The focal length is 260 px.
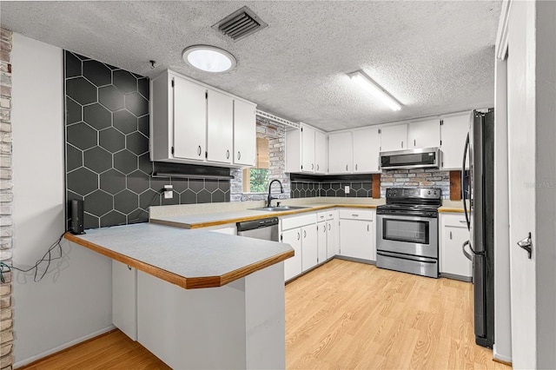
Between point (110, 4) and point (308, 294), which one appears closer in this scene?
point (110, 4)

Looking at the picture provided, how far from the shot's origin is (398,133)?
13.2 feet

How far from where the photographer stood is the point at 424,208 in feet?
11.5

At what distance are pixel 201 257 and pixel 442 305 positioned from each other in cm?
257

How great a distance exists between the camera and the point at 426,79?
250cm

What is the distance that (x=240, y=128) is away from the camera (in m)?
2.96

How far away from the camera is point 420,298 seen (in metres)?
2.76

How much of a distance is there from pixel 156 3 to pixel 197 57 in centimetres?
55

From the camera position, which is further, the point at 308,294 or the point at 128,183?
the point at 308,294

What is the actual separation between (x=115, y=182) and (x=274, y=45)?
173 cm

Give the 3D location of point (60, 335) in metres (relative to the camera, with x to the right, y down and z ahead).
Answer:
(-1.60, 1.11, 1.93)

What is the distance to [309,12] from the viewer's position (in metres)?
1.55

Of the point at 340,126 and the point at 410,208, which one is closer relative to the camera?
the point at 410,208

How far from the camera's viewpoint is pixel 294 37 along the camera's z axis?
181 centimetres

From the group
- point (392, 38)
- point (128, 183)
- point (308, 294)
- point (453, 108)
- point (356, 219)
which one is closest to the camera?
point (392, 38)

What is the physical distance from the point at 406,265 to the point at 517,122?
2928 mm

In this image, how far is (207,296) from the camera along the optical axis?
4.36 feet

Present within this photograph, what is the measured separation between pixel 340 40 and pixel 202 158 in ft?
5.18

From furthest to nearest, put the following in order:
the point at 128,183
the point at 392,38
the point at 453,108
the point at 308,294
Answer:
the point at 453,108 > the point at 308,294 > the point at 128,183 > the point at 392,38

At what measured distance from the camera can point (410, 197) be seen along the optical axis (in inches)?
161

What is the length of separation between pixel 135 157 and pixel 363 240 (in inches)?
128

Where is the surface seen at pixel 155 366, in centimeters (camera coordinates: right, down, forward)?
(-82, 122, 176)

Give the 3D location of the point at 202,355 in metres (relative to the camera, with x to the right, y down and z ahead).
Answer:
(-0.40, 0.90, 1.38)
